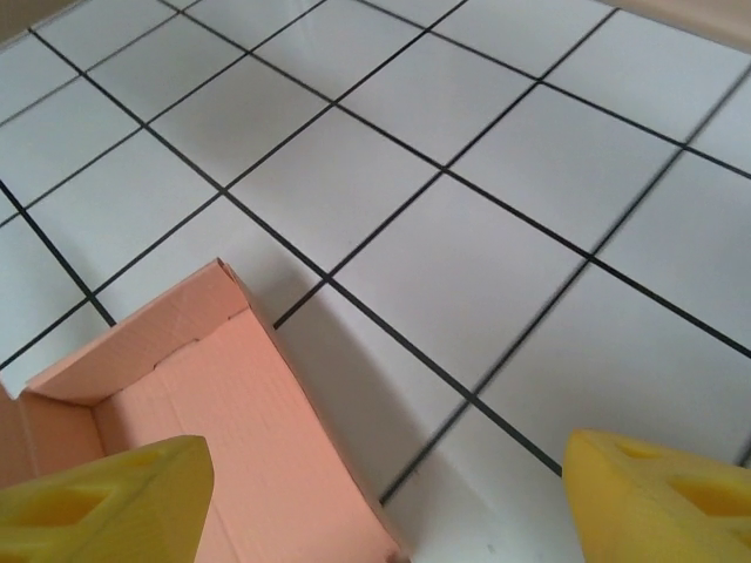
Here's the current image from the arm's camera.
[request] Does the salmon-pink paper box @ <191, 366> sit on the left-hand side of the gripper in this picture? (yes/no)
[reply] Yes.
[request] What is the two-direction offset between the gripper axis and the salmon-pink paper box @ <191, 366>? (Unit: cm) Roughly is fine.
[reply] Left: 10cm / down: 7cm.
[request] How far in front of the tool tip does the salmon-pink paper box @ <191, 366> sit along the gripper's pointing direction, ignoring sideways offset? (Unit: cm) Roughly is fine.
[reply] Approx. 13cm.
